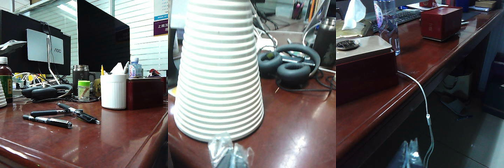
Prompt: How far is the point at (189, 145) to the white ribbed cone at (220, 67)?
Response: Approximately 13.4cm

Prompt: At what distance from the camera does the white ribbed cone at (220, 67) appear?
Response: Approximately 23.5cm

Prompt: How far off is the point at (183, 91) from whoever took this picture?
Response: Approximately 25.9cm

Prompt: i need the depth for the point at (189, 145)
Response: Approximately 26.3cm

Prompt: ok so the point at (194, 70) and the point at (285, 136), which one is further away from the camera in this shot
Response: The point at (285, 136)

Prompt: Where along the depth axis is the point at (185, 84), counting from the camera?
Response: Approximately 25.2cm

Prompt: Checking: how far is the point at (202, 157) from my camera right now?
Response: Approximately 24.7cm

Prompt: Looking at this photo, what's the depth of the point at (272, 167)?
Response: Approximately 24.2cm

